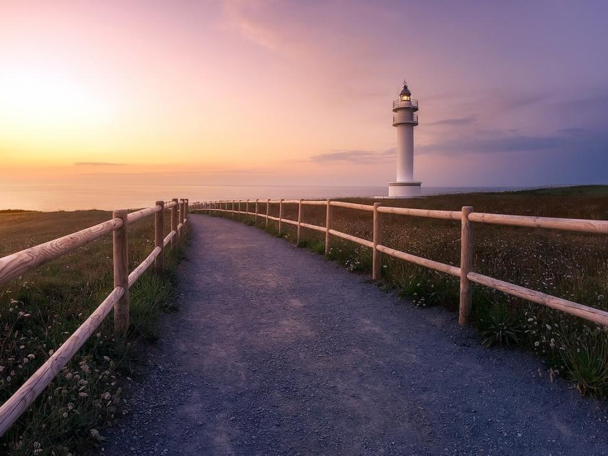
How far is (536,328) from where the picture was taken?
4.63 m

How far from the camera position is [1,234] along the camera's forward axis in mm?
20141

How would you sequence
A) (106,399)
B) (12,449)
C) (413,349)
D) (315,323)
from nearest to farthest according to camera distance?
(12,449) < (106,399) < (413,349) < (315,323)

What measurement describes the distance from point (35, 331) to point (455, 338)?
4.39 m

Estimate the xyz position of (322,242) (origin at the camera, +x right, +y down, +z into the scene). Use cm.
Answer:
(51, 38, 1193)

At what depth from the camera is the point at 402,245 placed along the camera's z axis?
8933 millimetres

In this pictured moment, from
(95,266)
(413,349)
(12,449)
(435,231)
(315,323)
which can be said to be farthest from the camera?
(435,231)

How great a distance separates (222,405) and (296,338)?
1690 millimetres

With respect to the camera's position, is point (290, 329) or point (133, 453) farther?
point (290, 329)

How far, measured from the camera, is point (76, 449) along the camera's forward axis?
3027 millimetres

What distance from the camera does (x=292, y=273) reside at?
30.1 feet

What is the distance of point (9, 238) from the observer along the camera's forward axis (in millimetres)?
17579

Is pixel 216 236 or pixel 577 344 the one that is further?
pixel 216 236

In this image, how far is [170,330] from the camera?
5.60m

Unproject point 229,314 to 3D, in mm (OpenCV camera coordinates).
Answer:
(-1034, 1214, 6433)

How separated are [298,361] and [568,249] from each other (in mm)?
7845

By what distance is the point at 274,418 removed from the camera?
3609 millimetres

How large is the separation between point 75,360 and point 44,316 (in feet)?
4.28

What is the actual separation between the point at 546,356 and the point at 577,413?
86 centimetres

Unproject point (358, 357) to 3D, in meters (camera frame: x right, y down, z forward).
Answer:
(0.58, 1.38, 4.81)

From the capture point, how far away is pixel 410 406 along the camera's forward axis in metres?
3.75

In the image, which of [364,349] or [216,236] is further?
[216,236]

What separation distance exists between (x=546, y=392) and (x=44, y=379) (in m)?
3.80
